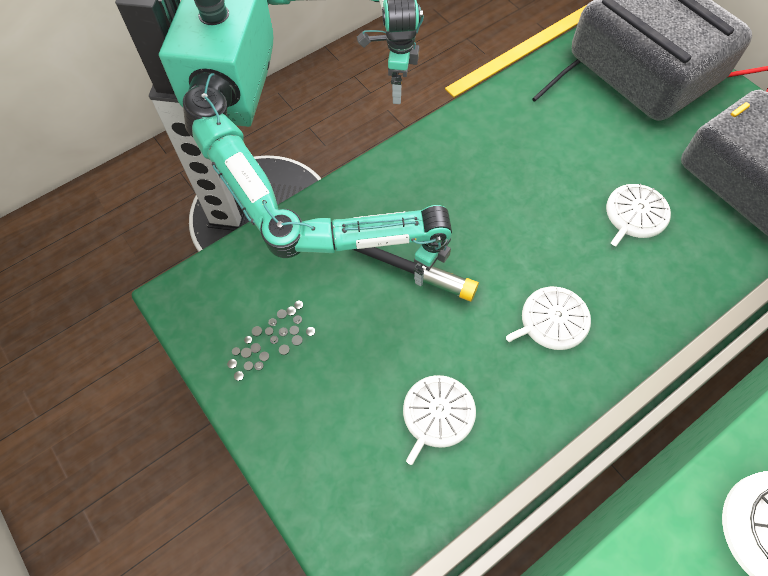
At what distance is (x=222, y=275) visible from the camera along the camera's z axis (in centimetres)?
184.4

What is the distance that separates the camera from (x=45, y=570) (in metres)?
2.17

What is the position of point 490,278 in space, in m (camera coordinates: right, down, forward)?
(0.310, -0.028, 1.829)

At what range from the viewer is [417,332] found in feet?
5.76

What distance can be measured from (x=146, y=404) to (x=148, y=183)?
3.485 feet

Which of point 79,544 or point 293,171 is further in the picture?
point 293,171

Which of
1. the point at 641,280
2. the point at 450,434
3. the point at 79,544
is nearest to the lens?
the point at 450,434

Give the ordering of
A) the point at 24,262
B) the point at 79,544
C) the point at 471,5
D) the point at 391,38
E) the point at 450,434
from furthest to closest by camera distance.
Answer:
the point at 471,5 → the point at 24,262 → the point at 79,544 → the point at 450,434 → the point at 391,38

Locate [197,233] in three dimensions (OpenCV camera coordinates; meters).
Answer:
(-0.731, -0.214, 2.461)

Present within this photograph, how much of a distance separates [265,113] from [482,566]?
236.0 centimetres

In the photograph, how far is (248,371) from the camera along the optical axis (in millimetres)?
1709

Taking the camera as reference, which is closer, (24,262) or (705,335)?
(705,335)

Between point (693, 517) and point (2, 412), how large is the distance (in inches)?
95.33

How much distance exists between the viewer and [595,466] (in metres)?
1.57

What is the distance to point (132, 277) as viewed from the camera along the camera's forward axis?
2684 millimetres

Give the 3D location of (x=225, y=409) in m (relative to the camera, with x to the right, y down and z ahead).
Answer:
(-0.420, 0.322, 1.662)

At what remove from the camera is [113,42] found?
254.4 centimetres

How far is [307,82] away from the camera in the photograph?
3178 millimetres

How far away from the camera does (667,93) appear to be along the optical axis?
1948 millimetres

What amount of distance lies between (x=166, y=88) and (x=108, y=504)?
4.843ft

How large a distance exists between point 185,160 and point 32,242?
1.13m

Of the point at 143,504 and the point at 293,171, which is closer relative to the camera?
the point at 143,504

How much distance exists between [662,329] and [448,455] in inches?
27.67
